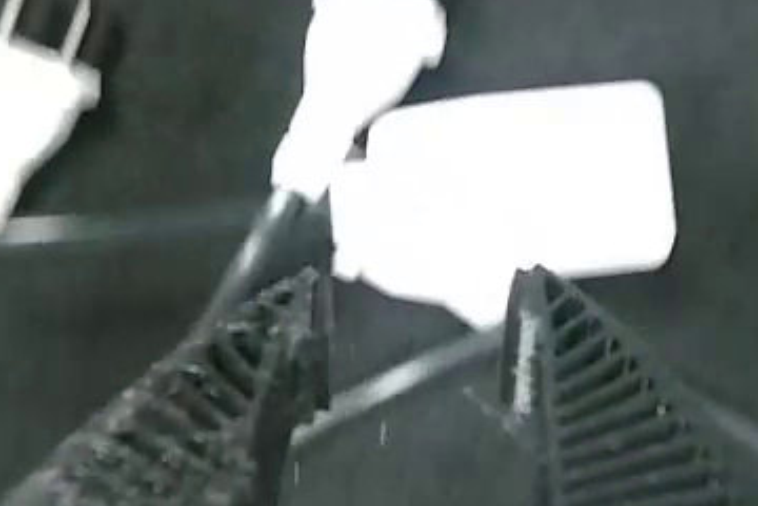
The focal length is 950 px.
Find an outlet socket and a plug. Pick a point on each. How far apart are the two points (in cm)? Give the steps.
Outlet socket: at (508, 203), depth ≈ 16.4 cm
Plug: at (361, 55), depth ≈ 16.8 cm
Difference across the image ≈ 3.6 cm
Depth difference = 16.8 − 16.4 = 0.4 cm
Straight-line distance = √(difference across the image² + depth difference²) = √(3.6² + 0.4²) = 3.6 cm
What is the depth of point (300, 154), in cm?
16.9
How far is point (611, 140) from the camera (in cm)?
16.3
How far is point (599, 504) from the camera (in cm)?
9.0
